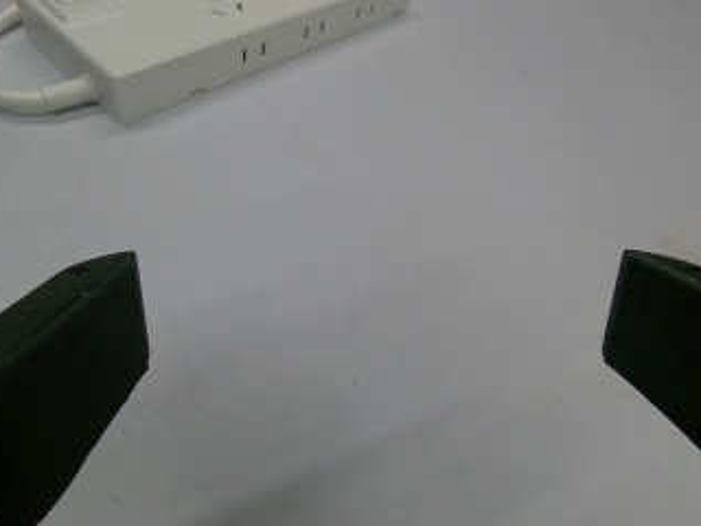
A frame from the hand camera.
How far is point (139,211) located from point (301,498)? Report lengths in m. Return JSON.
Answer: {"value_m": 0.124}
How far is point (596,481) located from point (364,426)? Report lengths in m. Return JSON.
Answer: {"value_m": 0.080}
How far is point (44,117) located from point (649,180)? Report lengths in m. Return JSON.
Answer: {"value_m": 0.305}
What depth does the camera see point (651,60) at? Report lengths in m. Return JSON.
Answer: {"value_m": 0.351}
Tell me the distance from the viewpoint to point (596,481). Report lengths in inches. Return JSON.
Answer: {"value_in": 6.2}
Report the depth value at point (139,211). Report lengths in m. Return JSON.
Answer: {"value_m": 0.189}
